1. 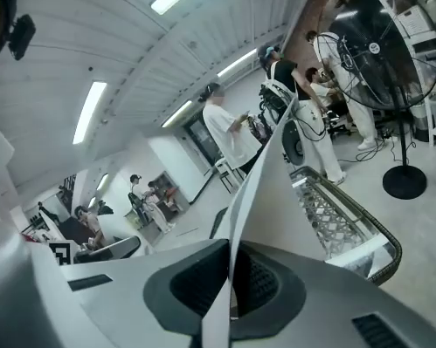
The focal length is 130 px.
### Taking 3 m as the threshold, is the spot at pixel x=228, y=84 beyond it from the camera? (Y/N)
Y

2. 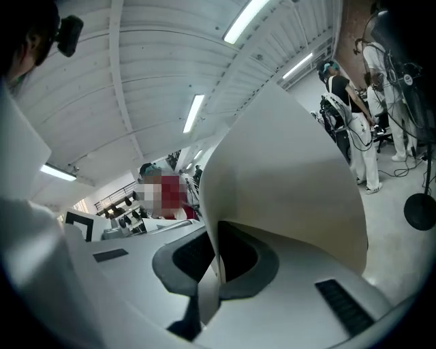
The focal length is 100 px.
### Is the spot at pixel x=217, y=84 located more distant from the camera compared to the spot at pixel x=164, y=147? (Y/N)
N

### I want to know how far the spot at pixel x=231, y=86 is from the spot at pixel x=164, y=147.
Roughly 2.93 m

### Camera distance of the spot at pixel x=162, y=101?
Roughly 1.69 m

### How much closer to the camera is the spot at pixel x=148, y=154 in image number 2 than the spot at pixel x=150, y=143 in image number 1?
0.57 m

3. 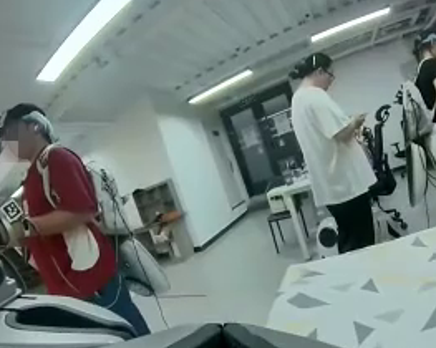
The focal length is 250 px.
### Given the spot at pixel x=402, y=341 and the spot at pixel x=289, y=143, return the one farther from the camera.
The spot at pixel x=289, y=143

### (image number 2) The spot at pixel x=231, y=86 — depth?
Roughly 2.36 m

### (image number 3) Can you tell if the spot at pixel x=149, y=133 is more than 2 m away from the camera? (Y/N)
Y

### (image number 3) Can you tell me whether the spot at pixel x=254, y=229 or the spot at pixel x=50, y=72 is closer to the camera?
The spot at pixel x=50, y=72

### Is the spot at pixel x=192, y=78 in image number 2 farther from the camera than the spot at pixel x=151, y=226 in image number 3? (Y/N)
N

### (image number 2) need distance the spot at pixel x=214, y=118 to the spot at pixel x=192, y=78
Roughly 2.15 m

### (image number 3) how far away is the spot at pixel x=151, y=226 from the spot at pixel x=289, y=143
Roughly 3.16 m

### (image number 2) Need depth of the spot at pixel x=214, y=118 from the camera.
Roughly 3.65 m

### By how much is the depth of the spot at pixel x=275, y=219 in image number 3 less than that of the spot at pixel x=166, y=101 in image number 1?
0.68 m

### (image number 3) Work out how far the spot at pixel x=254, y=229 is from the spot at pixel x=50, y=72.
Roughly 3.62 m

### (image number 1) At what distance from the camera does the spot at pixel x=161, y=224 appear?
Roughly 3.16 m

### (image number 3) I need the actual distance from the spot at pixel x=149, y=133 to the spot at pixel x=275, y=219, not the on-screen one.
Roughly 2.51 m

